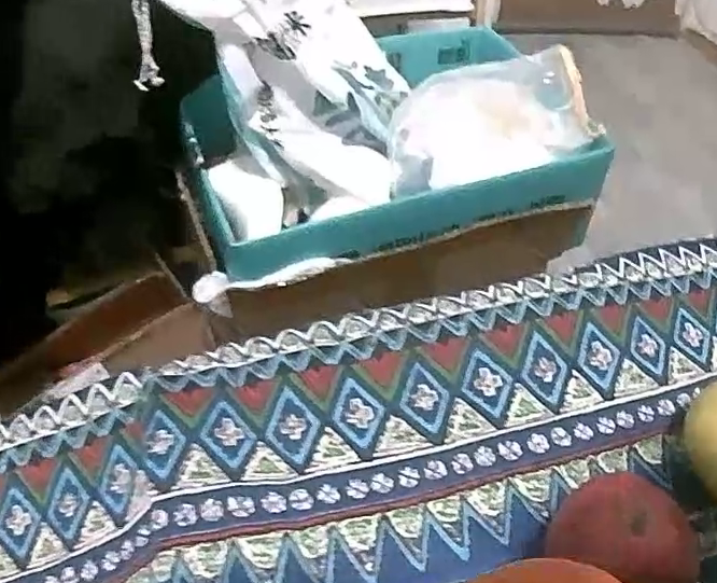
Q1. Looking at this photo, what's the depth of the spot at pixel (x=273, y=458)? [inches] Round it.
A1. Roughly 13 inches from the viewpoint.

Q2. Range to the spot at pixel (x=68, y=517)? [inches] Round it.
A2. The spot at pixel (x=68, y=517) sits about 13 inches away.

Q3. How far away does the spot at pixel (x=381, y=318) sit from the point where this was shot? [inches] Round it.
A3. Approximately 15 inches.

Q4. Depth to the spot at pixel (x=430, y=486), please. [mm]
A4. Its depth is about 321 millimeters.

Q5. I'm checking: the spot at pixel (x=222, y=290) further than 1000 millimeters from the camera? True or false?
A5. false

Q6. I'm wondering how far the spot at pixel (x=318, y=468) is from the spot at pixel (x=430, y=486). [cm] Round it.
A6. ~6 centimeters

